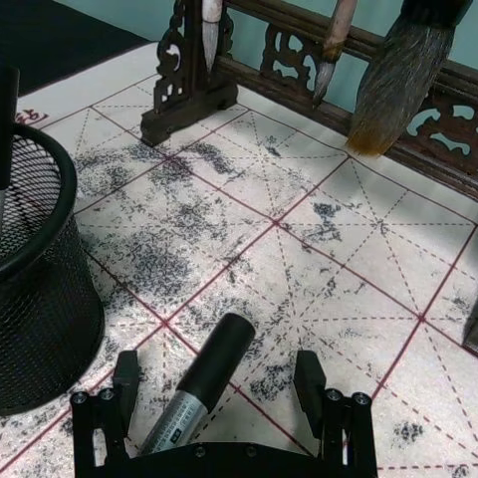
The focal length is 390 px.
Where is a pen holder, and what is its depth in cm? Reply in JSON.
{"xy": [36, 304], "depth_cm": 13.3}
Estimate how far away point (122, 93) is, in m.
0.35
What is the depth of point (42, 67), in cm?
37.2
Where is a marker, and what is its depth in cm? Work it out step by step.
Location: (202, 385)
Edges: (182, 379), (217, 400)
Size in pixels = sqrt((217 - 182)**2 + (400 - 379)**2) = 41 px
Physical size ~ 1.8 cm
Depth = focal length * physical size / size in pixels = 390 * 1.8 / 41 = 17.1 cm
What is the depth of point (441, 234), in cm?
25.3
